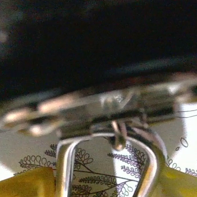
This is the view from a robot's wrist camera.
Please estimate how far the point at x=60, y=189 lies from the padlock at x=64, y=180. I need it in cm.
0.5 centimetres

What's nearer the camera in this picture, the padlock at x=64, y=180 or the point at x=181, y=102?
A: the point at x=181, y=102 B: the padlock at x=64, y=180
B

Would you say the point at x=15, y=188 lies more than 11 centimetres from where the camera is?
A: No B: Yes
A

Which has the larger distance to the camera, the point at x=8, y=154 or the point at x=65, y=46?
A: the point at x=8, y=154 B: the point at x=65, y=46
A

